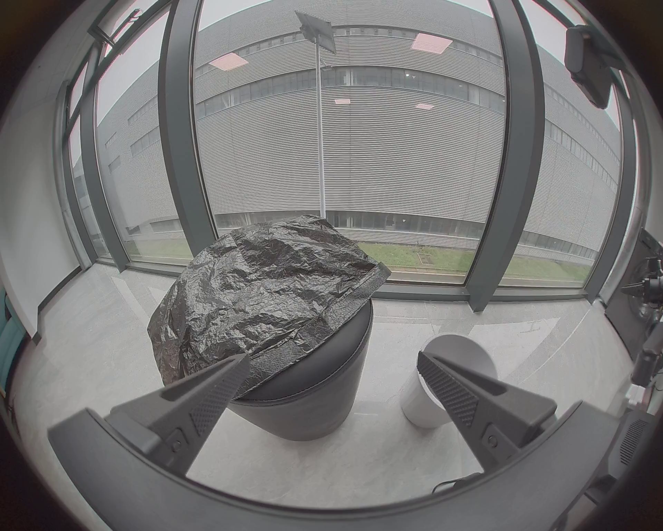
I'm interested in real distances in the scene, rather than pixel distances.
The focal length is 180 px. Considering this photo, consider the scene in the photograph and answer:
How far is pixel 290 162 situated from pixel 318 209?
0.238 meters

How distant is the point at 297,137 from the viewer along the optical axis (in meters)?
0.618

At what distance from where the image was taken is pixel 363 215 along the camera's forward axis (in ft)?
2.522

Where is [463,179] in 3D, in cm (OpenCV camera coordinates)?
(55.8, -36.8, 60.4)

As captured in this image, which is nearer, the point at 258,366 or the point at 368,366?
the point at 258,366

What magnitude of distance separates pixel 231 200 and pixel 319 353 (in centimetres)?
90.6

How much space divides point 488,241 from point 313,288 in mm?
888

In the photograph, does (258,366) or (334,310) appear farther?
(334,310)

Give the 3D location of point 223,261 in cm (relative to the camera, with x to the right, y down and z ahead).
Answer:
(-16.8, -0.8, 25.5)

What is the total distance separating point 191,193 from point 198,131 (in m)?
0.312

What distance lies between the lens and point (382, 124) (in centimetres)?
55.0

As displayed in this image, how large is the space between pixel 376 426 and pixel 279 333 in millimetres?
504

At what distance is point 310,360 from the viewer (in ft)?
0.559

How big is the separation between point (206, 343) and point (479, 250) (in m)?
1.065

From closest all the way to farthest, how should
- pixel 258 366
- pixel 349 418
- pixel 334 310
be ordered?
pixel 258 366 → pixel 334 310 → pixel 349 418

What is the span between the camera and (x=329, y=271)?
247 millimetres

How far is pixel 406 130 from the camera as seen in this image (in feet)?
1.798

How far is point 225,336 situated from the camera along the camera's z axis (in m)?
0.173

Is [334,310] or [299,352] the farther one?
[334,310]

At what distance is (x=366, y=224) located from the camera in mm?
790

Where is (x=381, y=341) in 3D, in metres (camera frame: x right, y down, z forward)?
(0.201, 0.301, 0.681)

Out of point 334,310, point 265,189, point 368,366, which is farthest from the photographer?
point 265,189

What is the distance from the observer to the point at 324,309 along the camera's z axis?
0.209 metres
